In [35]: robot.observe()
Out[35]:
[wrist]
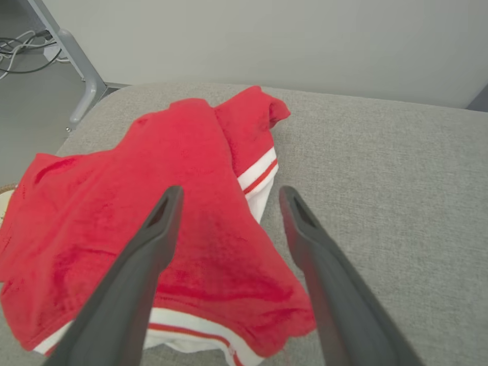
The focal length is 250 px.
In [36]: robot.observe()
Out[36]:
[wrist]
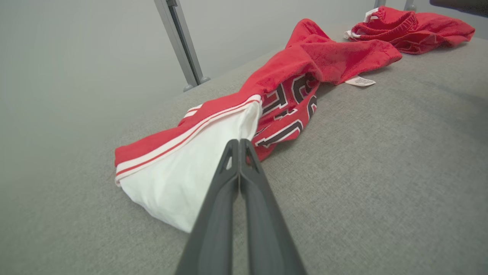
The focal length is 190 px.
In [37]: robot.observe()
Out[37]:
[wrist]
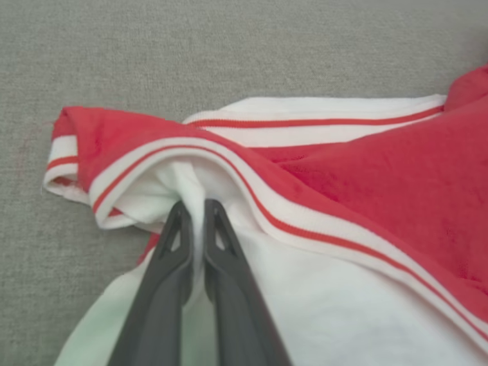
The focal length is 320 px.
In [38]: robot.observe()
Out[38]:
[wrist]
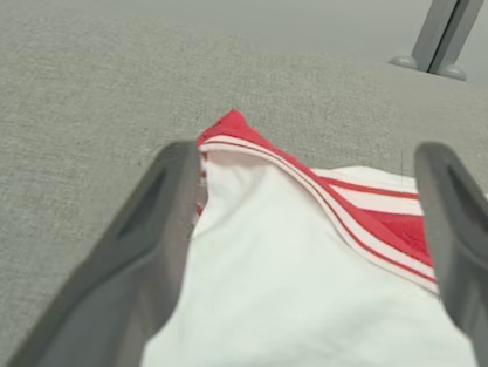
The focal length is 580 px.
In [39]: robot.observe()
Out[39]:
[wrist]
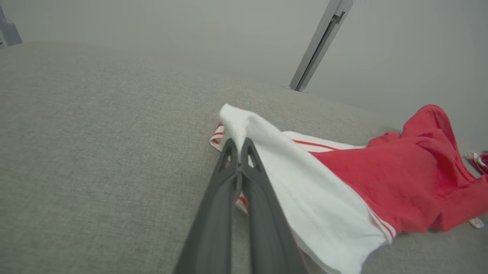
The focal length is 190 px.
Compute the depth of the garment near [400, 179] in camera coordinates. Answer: 17.2 cm
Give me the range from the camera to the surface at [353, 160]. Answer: 18.2 cm
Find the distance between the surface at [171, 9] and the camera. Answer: 53.6 cm
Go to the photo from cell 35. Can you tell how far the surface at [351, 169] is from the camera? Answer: 20.1 cm
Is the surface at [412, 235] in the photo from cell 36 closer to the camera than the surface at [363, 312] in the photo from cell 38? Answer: yes
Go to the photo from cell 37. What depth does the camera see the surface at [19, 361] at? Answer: 9.0 cm
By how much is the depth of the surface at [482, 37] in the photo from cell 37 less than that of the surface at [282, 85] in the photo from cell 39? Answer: 42.2 cm
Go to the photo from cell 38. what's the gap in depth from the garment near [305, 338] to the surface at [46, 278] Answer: 3.6 cm
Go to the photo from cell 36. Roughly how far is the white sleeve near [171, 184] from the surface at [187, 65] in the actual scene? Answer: 55.0 cm
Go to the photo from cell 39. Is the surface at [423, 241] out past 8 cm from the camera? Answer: yes
